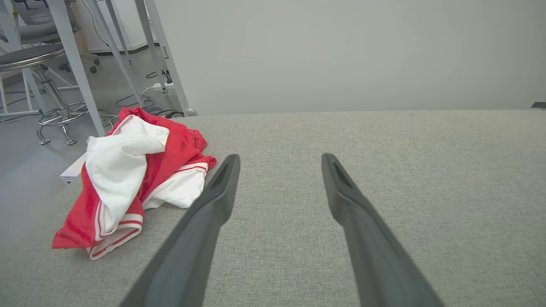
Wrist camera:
The spot at pixel (264,183) and the spot at pixel (415,130): which of them is farther from the lens?
Answer: spot at pixel (415,130)
The spot at pixel (471,138) and the spot at pixel (182,54): which of them is farther from the lens?
Answer: spot at pixel (182,54)
The spot at pixel (176,108) and the spot at pixel (131,57): which of them is farther from the lens?
Answer: spot at pixel (131,57)
